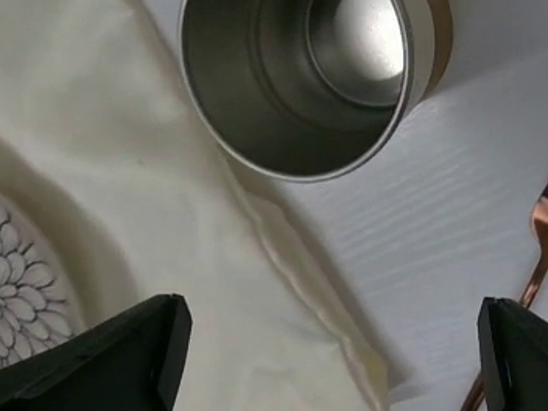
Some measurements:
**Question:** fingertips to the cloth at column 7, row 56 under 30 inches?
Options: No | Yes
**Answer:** Yes

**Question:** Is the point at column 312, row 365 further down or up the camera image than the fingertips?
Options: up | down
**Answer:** down

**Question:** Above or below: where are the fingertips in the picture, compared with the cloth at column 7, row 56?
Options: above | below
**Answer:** below

